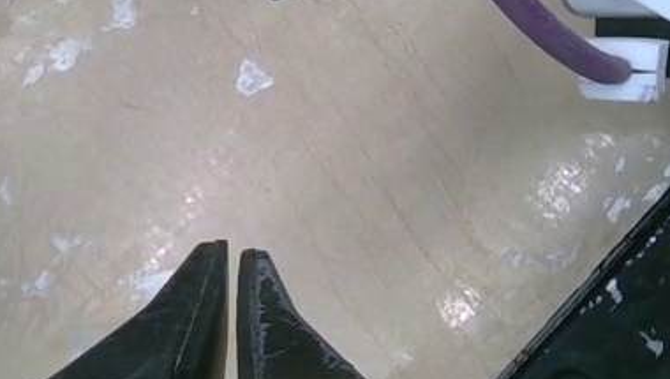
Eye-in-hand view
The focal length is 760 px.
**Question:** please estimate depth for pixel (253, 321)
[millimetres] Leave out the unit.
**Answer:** 103

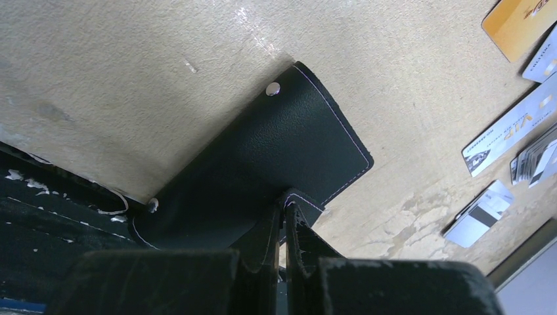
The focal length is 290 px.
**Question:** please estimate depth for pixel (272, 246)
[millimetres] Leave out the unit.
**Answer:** 86

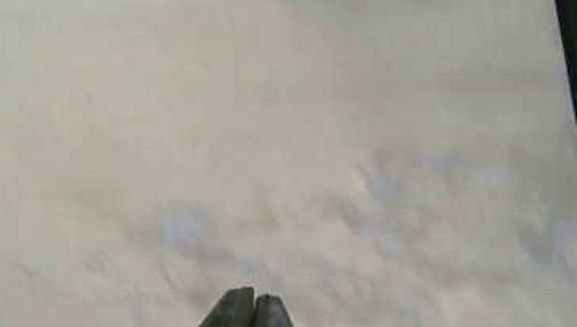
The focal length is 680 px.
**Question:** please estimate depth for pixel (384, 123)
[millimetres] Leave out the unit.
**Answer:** 204

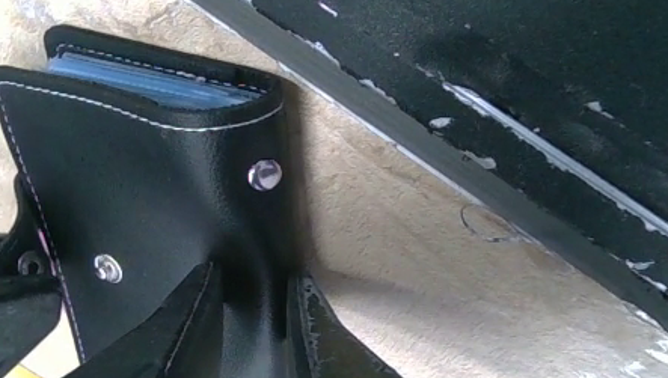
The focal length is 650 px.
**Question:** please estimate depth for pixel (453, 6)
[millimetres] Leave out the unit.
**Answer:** 100

